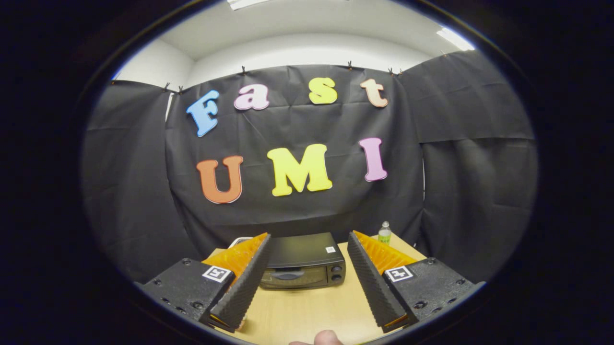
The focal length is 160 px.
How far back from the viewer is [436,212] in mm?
803

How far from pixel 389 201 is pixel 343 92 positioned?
0.94 m

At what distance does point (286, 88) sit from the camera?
914mm

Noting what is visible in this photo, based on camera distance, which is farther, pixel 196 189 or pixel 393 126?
pixel 393 126

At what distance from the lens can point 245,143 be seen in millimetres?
858

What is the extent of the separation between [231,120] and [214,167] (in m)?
0.35

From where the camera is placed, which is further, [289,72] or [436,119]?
[289,72]

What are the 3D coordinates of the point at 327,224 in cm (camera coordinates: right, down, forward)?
(9.8, 30.6, 87.0)

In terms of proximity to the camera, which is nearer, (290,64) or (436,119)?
(436,119)

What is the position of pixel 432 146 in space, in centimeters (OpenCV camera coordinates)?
(83.1, -25.1, 81.7)

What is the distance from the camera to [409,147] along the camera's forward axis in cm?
93.5

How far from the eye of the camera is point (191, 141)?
79.8 centimetres

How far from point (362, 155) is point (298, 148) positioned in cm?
39.7

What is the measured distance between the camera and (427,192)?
0.90 meters

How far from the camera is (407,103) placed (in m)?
0.92

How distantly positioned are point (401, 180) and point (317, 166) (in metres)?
0.59

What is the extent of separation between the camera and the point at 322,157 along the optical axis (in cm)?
92.0

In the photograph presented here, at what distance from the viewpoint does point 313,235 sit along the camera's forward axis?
2.026ft

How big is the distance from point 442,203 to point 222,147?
147.6cm

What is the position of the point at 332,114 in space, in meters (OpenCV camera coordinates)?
(0.140, -0.484, 0.950)

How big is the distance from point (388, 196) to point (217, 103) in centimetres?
138.4
